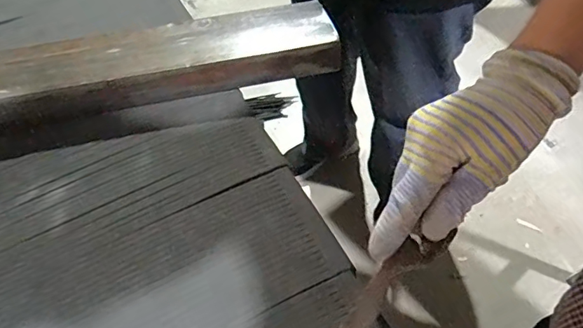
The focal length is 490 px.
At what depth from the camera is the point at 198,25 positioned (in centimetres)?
50.3

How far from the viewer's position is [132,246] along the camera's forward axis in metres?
0.39

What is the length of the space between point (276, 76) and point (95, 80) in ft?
0.57

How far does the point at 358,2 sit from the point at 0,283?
687 mm

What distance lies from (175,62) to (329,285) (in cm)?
25.6

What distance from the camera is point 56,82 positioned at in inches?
18.01

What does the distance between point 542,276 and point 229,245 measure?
3.871 ft

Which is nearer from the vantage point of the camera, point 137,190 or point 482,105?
point 482,105

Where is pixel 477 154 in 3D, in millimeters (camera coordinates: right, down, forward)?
(121, -7, 324)

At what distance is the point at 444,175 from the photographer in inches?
12.77

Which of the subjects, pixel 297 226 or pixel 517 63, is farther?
pixel 297 226

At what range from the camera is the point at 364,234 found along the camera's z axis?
145.2cm

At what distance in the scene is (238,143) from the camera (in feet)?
1.48

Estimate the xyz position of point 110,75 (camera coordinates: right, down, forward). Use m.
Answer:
(-0.172, -0.084, 0.461)

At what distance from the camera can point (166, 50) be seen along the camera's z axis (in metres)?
0.48

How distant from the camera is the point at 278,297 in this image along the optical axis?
1.178 feet

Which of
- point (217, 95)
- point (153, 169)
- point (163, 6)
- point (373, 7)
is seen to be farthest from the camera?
point (373, 7)

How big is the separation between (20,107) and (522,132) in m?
0.43

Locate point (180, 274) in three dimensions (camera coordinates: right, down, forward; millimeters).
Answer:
(-83, 82, 375)

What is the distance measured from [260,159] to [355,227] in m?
1.07

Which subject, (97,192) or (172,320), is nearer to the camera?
(172,320)

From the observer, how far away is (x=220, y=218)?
40.2 cm

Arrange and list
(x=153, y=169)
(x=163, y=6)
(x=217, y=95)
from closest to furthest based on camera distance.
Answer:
(x=153, y=169) → (x=217, y=95) → (x=163, y=6)
